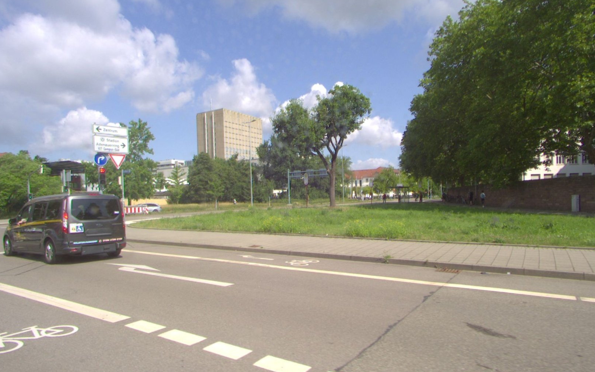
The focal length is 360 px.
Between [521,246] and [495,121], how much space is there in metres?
18.7

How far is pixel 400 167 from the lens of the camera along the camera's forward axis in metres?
69.4

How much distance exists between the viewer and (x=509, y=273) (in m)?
7.44

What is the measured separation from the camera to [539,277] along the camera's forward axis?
7076 mm

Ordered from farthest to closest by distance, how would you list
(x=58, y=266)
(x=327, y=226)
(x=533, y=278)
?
1. (x=327, y=226)
2. (x=58, y=266)
3. (x=533, y=278)

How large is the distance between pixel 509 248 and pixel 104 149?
1802 cm

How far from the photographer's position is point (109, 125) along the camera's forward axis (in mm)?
18913

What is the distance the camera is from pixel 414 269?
8238 mm

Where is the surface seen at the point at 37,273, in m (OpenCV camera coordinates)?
(-5.81, 1.89, 8.22)

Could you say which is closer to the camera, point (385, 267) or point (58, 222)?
point (385, 267)

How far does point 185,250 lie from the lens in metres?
12.0

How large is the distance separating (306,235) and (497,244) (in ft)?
21.5

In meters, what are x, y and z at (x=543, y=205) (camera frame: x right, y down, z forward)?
(19.40, 1.47, 27.77)

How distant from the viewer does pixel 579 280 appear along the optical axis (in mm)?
6748

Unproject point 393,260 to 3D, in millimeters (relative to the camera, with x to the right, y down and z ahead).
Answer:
(2390, 1786, 8897)

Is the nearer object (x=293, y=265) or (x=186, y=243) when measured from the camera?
(x=293, y=265)

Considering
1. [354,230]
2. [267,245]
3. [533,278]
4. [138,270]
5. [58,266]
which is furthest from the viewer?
[354,230]

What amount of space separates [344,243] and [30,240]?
30.6ft

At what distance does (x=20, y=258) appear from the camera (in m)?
10.7

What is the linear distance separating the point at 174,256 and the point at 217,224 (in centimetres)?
758

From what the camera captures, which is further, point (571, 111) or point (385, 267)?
point (571, 111)

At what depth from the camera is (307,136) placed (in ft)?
101

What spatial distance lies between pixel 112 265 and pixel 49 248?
6.81 ft
